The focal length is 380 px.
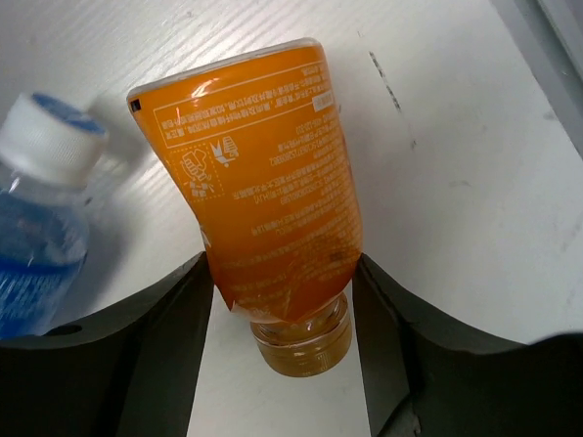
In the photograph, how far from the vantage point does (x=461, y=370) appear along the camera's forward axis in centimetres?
4.9

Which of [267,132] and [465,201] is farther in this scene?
[465,201]

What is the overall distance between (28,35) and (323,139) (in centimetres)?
13.6

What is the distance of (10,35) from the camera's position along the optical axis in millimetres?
159

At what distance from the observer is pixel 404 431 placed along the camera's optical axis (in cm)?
7.6

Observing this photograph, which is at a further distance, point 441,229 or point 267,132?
point 441,229

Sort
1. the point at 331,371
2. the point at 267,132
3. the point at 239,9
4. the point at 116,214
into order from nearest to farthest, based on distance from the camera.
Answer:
the point at 267,132, the point at 239,9, the point at 116,214, the point at 331,371

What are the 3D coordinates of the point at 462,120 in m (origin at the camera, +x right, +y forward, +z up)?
(0.077, 0.169, 0.044)

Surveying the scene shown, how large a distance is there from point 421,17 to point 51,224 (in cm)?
16.7

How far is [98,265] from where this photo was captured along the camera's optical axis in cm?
18.3

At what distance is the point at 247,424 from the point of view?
20.7 cm

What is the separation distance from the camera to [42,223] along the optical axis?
0.444 ft

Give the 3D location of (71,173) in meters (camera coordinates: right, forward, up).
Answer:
(-0.076, 0.133, 0.015)

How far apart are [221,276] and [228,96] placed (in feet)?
0.185

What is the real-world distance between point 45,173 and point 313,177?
9.0 centimetres

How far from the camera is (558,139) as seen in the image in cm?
17.2

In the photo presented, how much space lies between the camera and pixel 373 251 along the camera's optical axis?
184mm

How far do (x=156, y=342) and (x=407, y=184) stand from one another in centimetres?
13.0

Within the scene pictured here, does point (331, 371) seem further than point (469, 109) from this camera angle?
Yes

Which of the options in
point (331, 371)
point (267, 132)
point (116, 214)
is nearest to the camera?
point (267, 132)

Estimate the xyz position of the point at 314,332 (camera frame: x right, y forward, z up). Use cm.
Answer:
(0.9, 14.0, -4.2)

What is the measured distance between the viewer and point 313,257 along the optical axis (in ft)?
0.401

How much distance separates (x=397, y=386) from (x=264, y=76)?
0.266 ft
